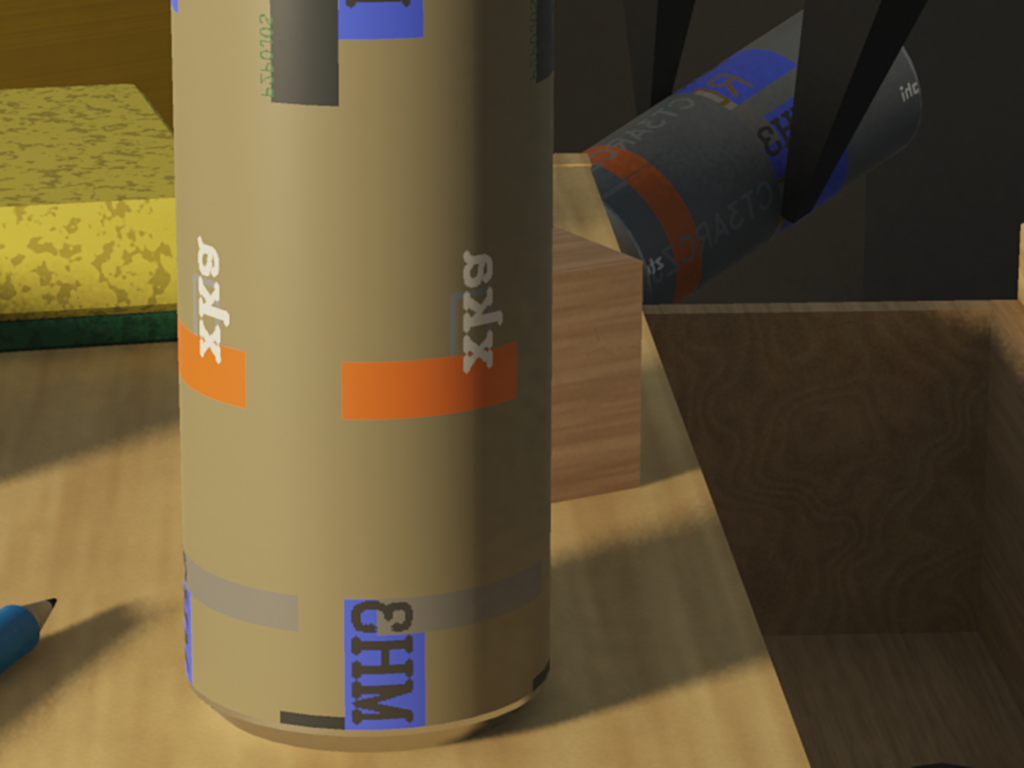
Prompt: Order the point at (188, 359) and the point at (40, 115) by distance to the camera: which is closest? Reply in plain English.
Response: Of the point at (188, 359) and the point at (40, 115), the shallower in depth is the point at (188, 359).

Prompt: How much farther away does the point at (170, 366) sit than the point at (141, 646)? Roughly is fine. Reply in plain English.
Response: Compared with the point at (141, 646), the point at (170, 366) is farther from the lens by 147 millimetres.

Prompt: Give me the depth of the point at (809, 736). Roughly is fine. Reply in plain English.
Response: The estimated depth of the point at (809, 736) from the camera is 855 millimetres.

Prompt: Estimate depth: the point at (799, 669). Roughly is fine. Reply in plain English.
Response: The distance from the camera to the point at (799, 669) is 895 millimetres.

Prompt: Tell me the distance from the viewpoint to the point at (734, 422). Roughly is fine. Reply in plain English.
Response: Measured from the camera, the point at (734, 422) is 901 millimetres away.

